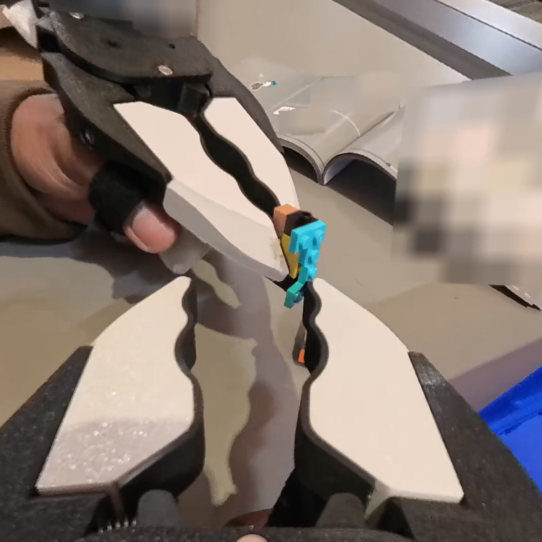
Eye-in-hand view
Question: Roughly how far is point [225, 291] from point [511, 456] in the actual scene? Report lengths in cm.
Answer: 17.8 centimetres.

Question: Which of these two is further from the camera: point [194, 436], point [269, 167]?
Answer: Point [269, 167].

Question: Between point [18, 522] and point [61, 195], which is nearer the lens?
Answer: Point [18, 522].

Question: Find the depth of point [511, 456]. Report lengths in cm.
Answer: 6.8 centimetres.

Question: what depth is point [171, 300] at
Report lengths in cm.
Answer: 11.0 centimetres.

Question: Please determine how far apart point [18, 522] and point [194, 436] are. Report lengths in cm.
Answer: 3.0 centimetres.

